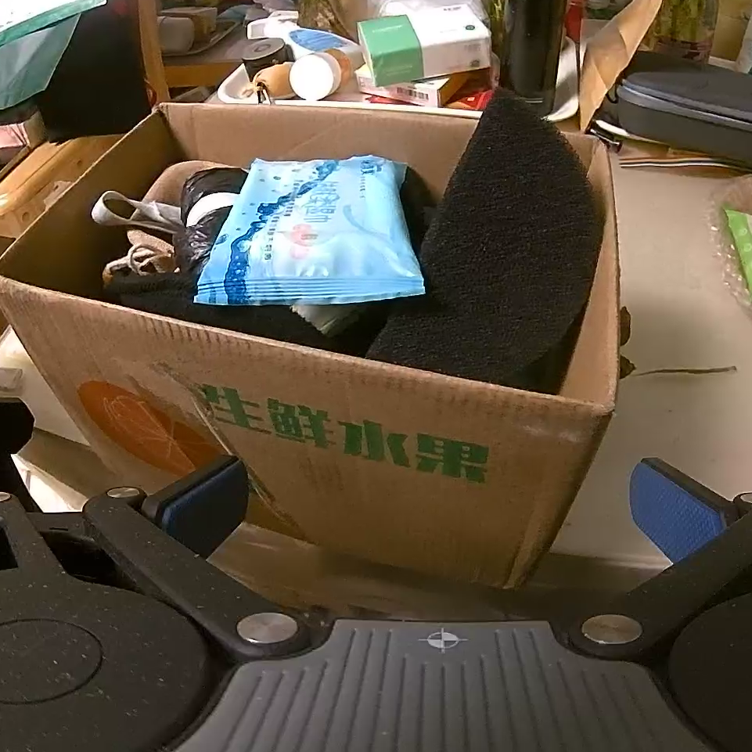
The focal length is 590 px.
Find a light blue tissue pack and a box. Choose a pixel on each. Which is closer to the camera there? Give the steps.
Light blue tissue pack: at (317, 231), depth ≈ 21.4 cm
Box: at (443, 40), depth ≈ 56.7 cm
Compare the depths: 21.4 < 56.7
Closer to the camera: light blue tissue pack
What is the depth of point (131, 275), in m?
0.232
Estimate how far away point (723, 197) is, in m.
0.516
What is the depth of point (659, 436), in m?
0.348
